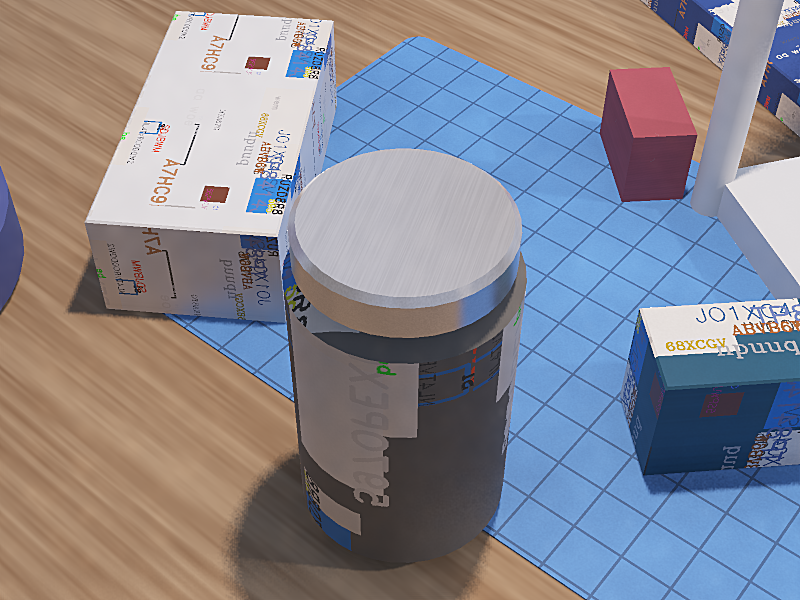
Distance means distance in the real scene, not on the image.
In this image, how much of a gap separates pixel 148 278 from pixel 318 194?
5.72 inches

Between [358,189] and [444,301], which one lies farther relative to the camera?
[358,189]

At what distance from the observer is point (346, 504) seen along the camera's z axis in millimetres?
356

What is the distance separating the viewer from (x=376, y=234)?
306mm

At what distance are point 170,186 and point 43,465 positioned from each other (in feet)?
0.366

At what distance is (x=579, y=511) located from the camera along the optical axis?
393mm

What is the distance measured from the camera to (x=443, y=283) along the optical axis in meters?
0.294

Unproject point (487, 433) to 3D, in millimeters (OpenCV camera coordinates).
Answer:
(26, 39, 340)

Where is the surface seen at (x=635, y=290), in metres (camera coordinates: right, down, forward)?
(0.094, -0.004, 0.465)

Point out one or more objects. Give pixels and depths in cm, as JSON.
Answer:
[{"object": "block", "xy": [647, 134], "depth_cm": 47.8}]

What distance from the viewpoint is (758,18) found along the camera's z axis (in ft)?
1.396

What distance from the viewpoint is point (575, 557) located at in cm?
38.0

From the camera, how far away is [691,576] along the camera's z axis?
0.376m

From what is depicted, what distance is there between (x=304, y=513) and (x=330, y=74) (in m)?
0.214

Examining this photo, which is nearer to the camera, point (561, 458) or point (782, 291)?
point (561, 458)

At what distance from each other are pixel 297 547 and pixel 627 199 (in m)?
0.216

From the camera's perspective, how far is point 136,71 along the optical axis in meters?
0.568
